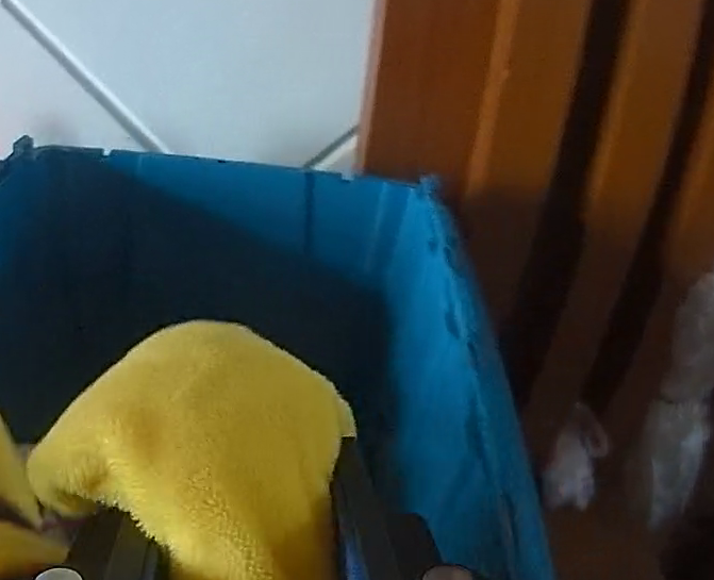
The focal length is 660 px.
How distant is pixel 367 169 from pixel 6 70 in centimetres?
44.9

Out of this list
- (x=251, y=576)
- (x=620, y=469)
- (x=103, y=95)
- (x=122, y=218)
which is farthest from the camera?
(x=620, y=469)

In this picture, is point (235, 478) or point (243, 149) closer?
point (235, 478)

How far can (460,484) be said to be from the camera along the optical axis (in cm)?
33.4

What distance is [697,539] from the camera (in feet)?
3.572

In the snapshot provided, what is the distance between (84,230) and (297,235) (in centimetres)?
21.7

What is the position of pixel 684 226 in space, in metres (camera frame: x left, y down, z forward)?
(-0.418, -0.078, 0.755)

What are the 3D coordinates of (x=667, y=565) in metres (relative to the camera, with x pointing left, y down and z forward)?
(-0.633, 0.533, 1.115)

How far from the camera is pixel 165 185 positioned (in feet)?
1.990

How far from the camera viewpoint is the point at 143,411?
98 millimetres

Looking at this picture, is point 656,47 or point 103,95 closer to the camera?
point 656,47

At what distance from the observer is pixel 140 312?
26.08 inches

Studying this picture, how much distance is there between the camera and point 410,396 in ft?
1.569

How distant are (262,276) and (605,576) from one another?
678 millimetres

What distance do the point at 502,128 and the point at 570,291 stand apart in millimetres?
236

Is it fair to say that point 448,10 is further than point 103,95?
No

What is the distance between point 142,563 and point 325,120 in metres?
0.734

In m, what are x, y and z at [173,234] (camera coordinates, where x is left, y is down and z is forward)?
(0.180, -0.055, 0.628)

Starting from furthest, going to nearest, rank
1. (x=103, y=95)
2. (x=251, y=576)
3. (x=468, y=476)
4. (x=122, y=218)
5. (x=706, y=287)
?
(x=706, y=287), (x=103, y=95), (x=122, y=218), (x=468, y=476), (x=251, y=576)

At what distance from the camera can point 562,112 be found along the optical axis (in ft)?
2.134

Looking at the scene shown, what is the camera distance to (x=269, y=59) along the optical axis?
72.7cm

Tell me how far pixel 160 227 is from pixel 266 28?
270 millimetres

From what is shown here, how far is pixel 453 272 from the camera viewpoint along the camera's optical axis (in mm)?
454
